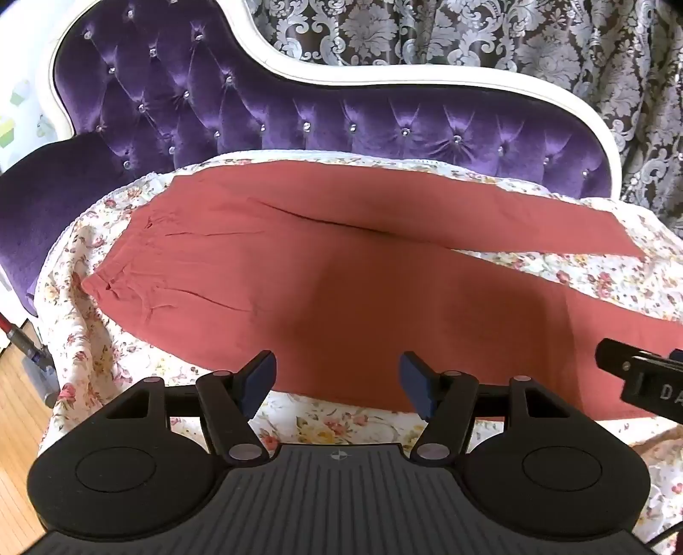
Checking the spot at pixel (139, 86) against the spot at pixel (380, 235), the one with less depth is the spot at pixel (380, 235).
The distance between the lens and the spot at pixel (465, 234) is 39.0 centimetres.
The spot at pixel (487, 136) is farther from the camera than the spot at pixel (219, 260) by 13.9 centimetres.
